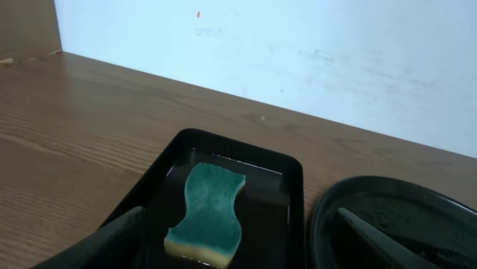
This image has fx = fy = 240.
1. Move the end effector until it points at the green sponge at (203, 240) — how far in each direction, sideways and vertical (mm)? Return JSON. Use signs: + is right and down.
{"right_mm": -36, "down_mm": 122}
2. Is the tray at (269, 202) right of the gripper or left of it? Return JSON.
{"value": "right"}
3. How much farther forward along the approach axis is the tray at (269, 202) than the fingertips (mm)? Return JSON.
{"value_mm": 183}
